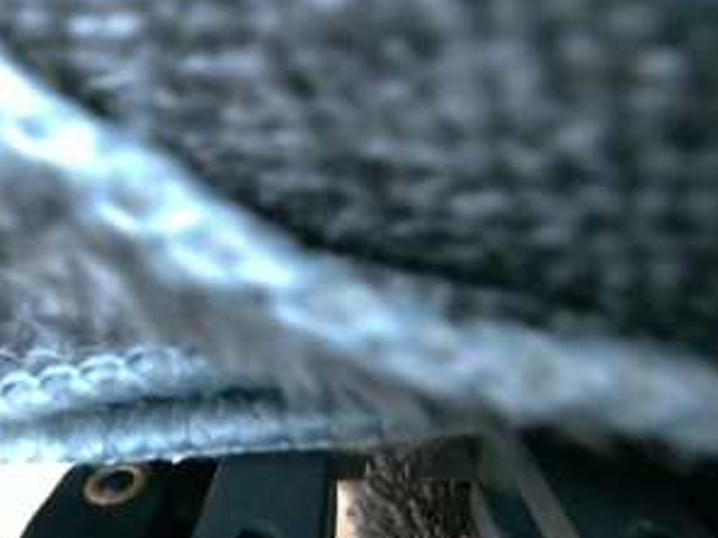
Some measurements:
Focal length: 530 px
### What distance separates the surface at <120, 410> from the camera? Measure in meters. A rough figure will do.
The distance from the camera to the surface at <120, 410> is 0.06 meters.

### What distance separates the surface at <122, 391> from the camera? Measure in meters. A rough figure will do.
The distance from the camera to the surface at <122, 391> is 0.06 meters.

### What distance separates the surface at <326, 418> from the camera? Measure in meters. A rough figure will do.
The distance from the camera to the surface at <326, 418> is 0.06 meters.

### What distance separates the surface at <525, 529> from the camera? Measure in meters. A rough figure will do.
The distance from the camera to the surface at <525, 529> is 0.07 meters.

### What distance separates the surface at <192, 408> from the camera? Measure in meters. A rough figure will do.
The distance from the camera to the surface at <192, 408> is 0.06 meters.

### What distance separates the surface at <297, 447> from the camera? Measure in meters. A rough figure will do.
The distance from the camera to the surface at <297, 447> is 0.06 meters.

